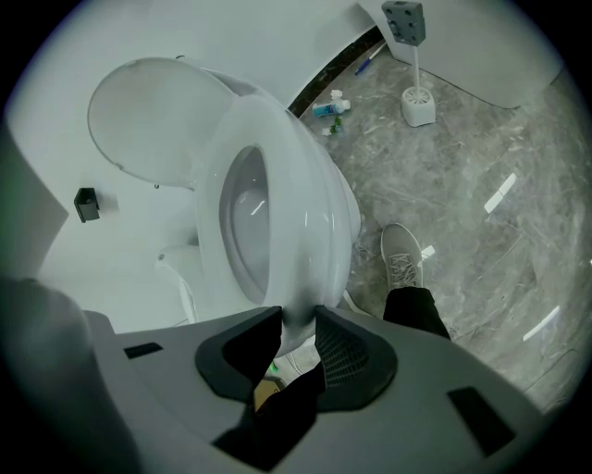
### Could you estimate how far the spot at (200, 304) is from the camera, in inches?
28.5 in

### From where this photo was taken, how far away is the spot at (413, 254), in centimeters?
29.3 cm

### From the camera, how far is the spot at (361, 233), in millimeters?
464 mm

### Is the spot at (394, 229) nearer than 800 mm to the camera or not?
yep

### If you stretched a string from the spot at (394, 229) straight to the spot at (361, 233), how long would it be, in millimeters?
127 mm

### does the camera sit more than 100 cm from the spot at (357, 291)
nope

